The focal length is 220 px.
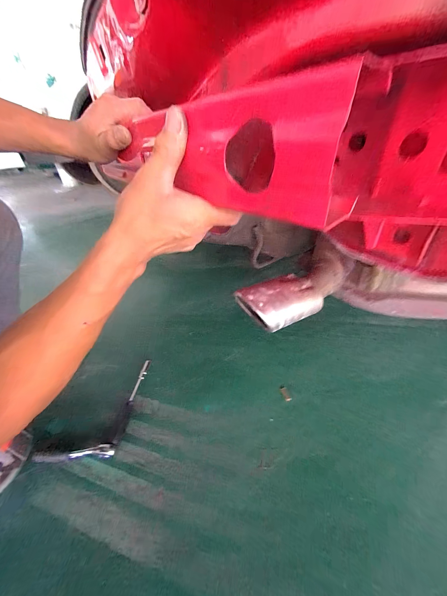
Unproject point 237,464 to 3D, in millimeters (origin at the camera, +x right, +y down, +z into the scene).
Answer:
(24, 290, 381)

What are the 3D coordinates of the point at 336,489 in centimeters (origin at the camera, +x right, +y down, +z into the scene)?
(17.9, 30.3, 34.7)

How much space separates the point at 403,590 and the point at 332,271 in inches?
16.51

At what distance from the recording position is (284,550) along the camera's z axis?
0.308m

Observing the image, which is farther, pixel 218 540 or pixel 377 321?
pixel 377 321

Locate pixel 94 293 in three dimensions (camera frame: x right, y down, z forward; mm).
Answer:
(-129, -5, 219)

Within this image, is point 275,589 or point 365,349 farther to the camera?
point 365,349

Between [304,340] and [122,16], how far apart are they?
0.665m

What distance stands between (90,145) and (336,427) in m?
0.618

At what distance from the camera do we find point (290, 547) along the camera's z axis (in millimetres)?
310

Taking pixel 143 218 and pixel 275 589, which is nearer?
pixel 143 218

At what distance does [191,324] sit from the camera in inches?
27.17

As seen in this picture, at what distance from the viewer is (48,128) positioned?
1.013 ft

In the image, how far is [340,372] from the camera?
51.1 centimetres

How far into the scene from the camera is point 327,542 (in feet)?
1.021

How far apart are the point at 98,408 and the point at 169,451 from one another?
0.195 metres

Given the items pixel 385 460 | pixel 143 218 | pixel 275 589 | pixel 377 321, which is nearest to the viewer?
pixel 143 218

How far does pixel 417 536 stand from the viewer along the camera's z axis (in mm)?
306

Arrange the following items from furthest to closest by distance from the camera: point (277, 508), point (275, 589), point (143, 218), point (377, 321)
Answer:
point (377, 321) > point (277, 508) > point (275, 589) > point (143, 218)

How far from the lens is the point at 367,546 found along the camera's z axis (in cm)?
30.4

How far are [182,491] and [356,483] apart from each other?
280mm

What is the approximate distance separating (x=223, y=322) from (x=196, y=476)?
38.9 cm

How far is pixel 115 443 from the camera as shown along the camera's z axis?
410mm
